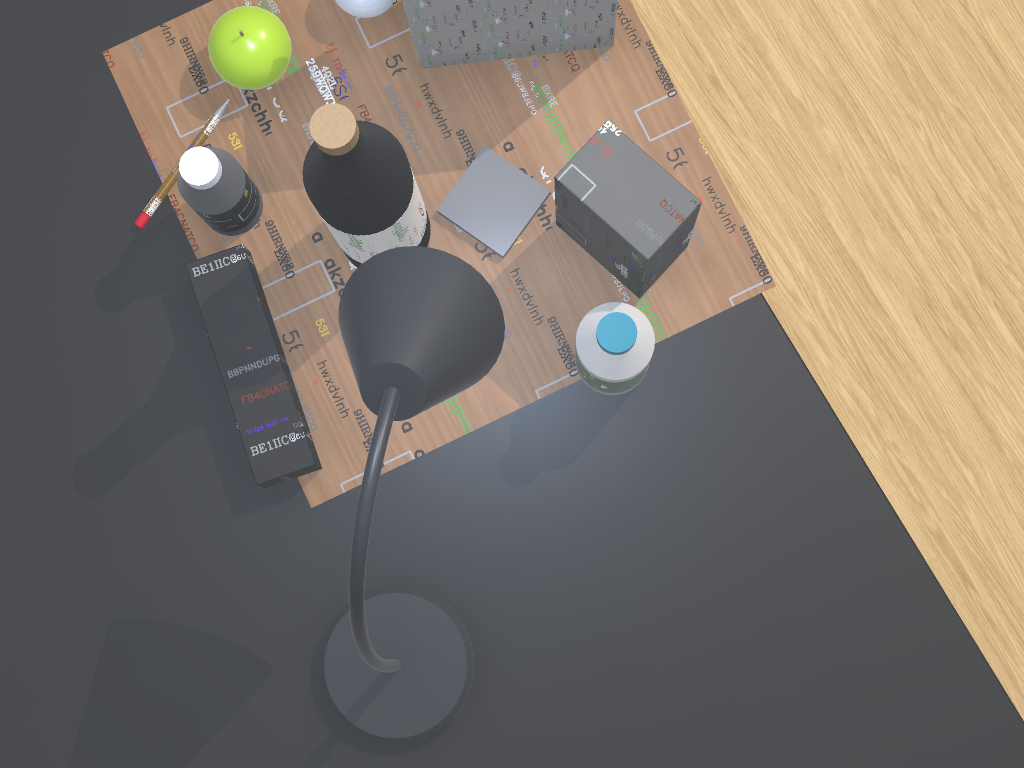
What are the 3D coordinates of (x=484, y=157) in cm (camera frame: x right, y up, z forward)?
(-2.3, 18.6, 136.1)

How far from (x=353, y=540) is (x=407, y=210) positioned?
0.337m

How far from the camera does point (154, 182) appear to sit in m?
1.377

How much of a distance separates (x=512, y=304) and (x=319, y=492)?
21.8 cm

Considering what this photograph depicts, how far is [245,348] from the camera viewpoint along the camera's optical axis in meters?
1.318

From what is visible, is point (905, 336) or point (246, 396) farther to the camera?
point (905, 336)

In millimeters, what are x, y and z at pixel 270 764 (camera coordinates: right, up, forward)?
(-191, -301, 1311)

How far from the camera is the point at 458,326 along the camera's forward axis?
1012 millimetres

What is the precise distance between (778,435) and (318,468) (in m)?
0.370

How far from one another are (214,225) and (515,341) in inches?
10.23

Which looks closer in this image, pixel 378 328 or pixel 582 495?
pixel 378 328

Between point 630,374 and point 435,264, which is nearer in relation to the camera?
point 435,264

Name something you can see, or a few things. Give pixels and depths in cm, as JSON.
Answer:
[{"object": "pen", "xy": [172, 175], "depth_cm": 136.9}, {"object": "box", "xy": [253, 366], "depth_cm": 131.6}]

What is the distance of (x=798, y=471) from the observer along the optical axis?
1.327 metres

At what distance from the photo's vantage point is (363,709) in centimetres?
129.6

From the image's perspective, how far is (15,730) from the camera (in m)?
1.321

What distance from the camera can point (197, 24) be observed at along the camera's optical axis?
139.4 cm

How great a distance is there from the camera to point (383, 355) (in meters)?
0.980
